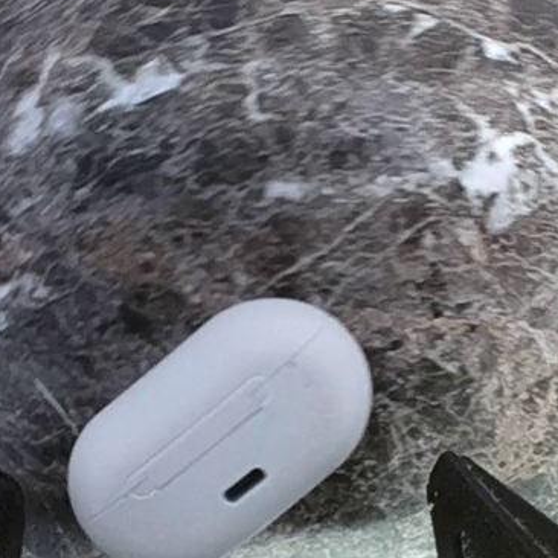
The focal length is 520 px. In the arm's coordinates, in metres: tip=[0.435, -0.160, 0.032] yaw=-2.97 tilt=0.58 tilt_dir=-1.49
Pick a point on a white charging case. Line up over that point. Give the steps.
White charging case: at (250, 413)
Going straight down, the gripper lands at: (228, 499)
Gap right in the picture ≈ 0.003 m
Gap up in the picture ≈ 0.020 m
Picture right, in the arm's axes = (cos(yaw), sin(yaw)) = (cos(-2.97), sin(-2.97)) = (-0.985, -0.171)
Picture up, in the arm's axes = (-sin(yaw), cos(yaw)) = (0.171, -0.985)
Move = gap right × picture right + gap up × picture up = 0.003 × (-0.985, -0.171) + 0.020 × (0.171, -0.985) = (0.000, -0.020) m
New position = tip + move = (0.435, -0.160) + (0.000, -0.020) = (0.435, -0.180) m
Length of the move = √(0.000² + (-0.020)²) = 0.02000 m
Lined up before the move (within 0.02 m)? 0.02000 ≥ 0.02, so no
